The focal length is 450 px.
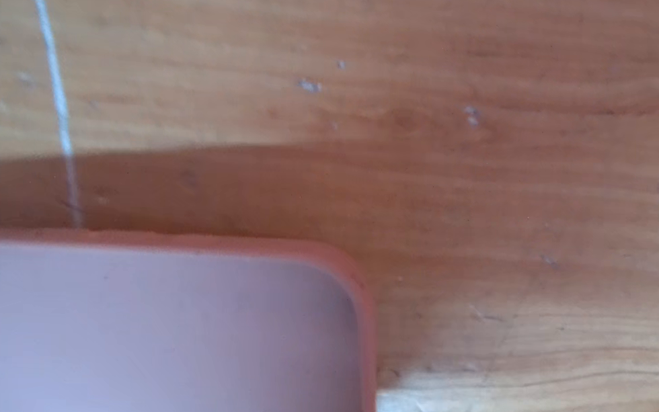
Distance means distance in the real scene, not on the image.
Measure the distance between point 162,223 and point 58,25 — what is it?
4.5 centimetres

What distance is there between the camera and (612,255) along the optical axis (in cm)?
10.2

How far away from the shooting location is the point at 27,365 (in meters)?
0.110

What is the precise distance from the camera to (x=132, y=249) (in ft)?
0.340

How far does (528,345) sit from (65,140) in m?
0.118

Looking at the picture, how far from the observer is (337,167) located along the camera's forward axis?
10.5 cm

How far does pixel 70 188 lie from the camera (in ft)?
0.365

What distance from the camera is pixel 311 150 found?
10.5 centimetres

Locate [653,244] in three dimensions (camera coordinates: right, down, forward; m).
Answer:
(0.078, 0.009, 0.101)

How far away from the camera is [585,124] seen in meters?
0.099

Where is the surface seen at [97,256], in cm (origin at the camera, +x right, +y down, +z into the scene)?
(-5.0, 1.1, 10.4)

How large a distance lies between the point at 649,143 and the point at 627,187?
10mm

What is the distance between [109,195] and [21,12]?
0.040 metres

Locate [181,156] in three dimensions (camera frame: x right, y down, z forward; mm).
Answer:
(-33, -10, 108)

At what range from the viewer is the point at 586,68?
0.318 ft

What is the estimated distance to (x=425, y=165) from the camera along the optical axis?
0.338ft

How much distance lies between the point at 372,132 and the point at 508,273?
0.046m
